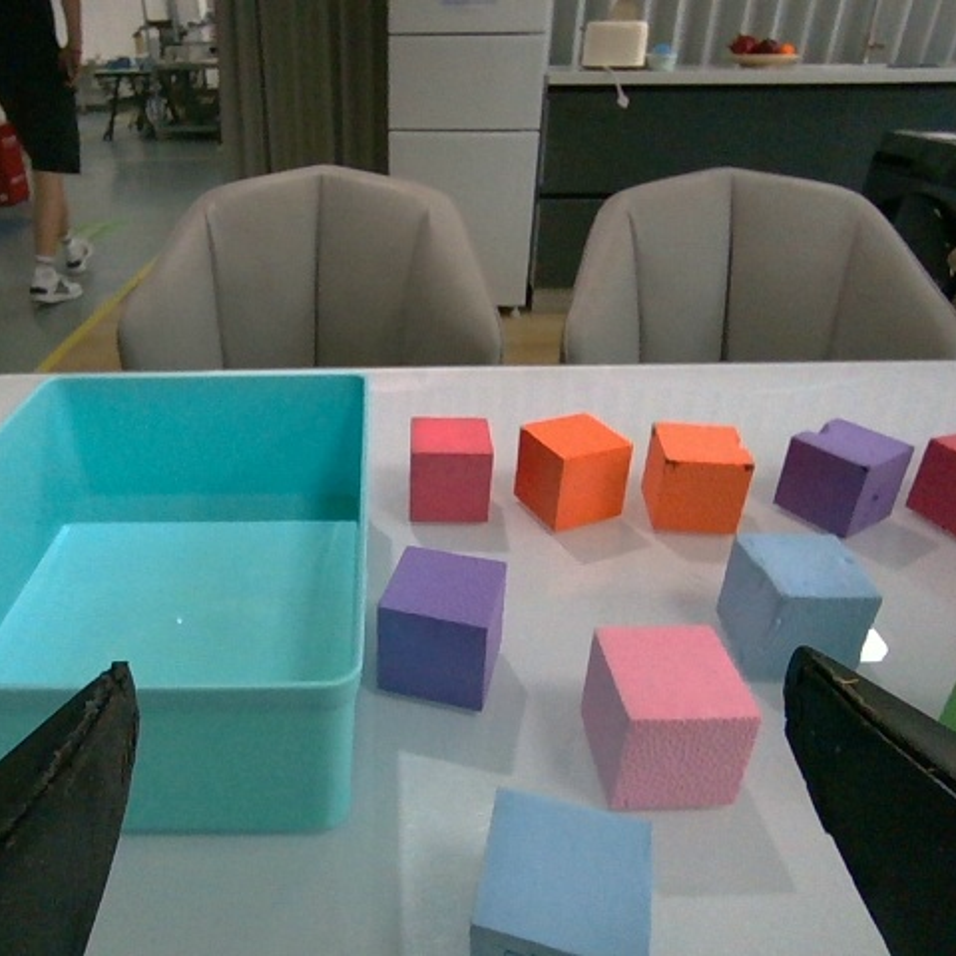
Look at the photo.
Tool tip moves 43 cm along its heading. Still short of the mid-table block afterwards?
No.
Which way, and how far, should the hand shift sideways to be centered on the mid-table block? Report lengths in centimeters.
22.2 cm right.
